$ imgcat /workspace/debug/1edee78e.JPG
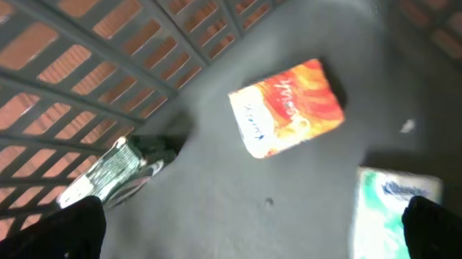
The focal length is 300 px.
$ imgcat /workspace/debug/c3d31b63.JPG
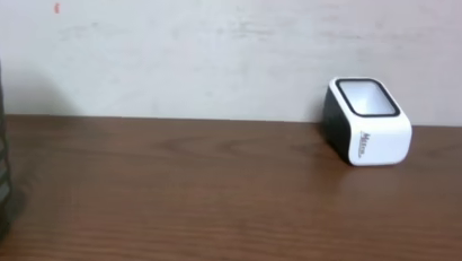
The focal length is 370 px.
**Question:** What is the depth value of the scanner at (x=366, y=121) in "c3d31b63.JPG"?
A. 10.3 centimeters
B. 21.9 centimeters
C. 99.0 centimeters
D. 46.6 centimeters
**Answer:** D

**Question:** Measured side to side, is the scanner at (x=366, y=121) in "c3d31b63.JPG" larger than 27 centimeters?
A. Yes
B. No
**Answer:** B

